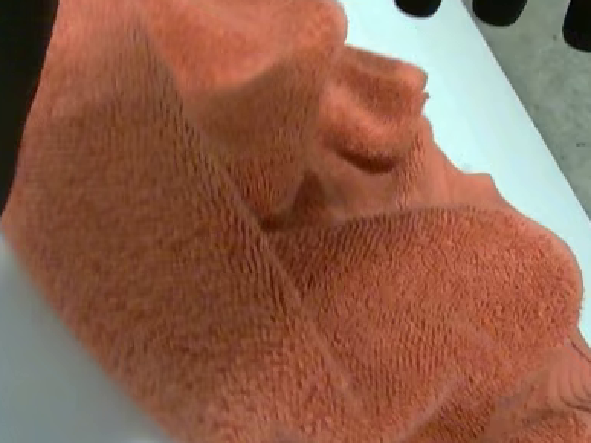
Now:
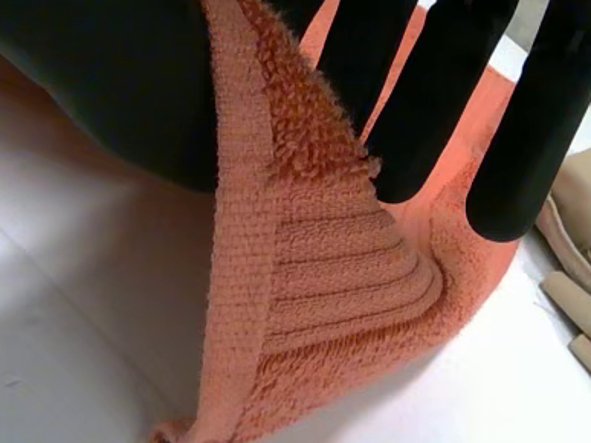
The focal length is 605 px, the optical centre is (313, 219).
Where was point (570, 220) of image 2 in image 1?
out of view
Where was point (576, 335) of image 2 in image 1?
out of view
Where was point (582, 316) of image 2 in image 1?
out of view
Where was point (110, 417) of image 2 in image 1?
out of view
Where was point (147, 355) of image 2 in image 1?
out of view
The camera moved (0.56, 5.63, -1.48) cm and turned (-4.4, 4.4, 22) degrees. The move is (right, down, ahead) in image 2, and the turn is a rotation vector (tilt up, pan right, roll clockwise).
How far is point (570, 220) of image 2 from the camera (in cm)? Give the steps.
Same point in image 1: out of view, so can't triangulate
Depth ≈ 25.4 cm
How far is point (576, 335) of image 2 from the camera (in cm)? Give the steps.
Same point in image 1: out of view, so can't triangulate
Depth ≈ 24.4 cm
